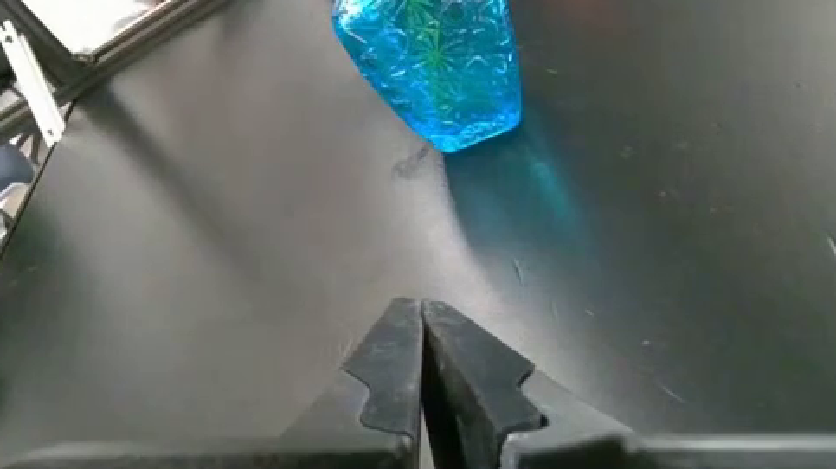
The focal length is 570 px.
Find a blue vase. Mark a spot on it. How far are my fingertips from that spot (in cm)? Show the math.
Where the fingertips would meet: at (429, 323), depth: about 10.9 cm
Blue vase: at (423, 28), depth: about 22.0 cm
Ahead = object depth - fingertip depth = 22.0 - 10.9 = 11.1 cm
Right of the fingertips: about 0.9 cm
Down from the fingertips: about -9.6 cm
Distance = sqrt(ahead^2 + right^2 + down^2) = sqrt(11.1^2 + 0.9^2 + (-9.6)^2) = 14.7 cm
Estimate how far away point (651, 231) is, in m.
0.20
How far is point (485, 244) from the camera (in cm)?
23.7
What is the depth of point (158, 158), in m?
0.46
